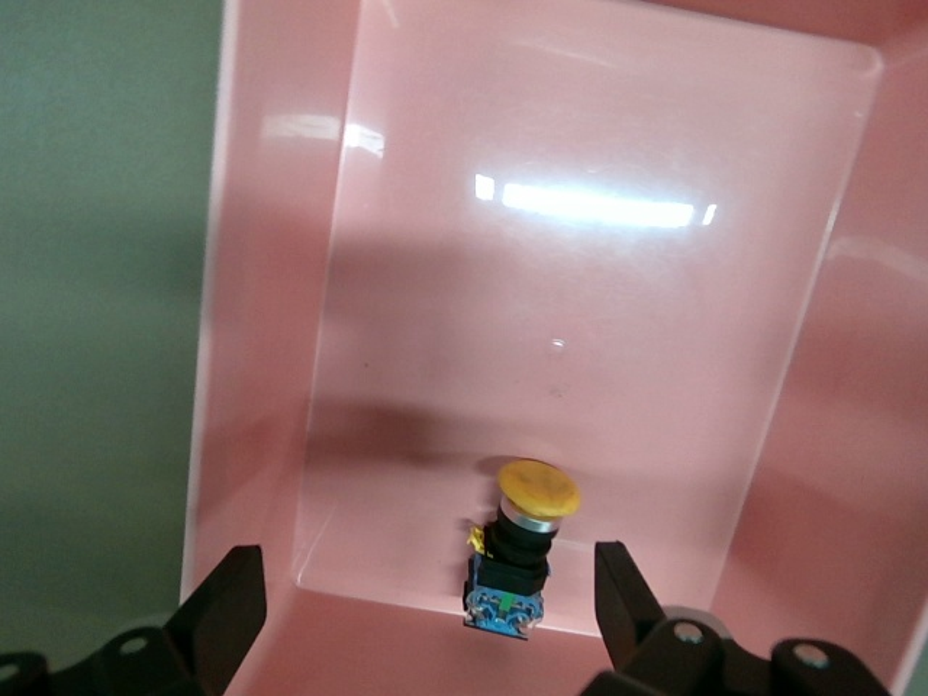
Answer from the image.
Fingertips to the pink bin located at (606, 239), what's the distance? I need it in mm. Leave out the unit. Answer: 156
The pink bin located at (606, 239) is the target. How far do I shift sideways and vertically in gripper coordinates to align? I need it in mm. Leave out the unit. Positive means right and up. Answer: (74, 98)
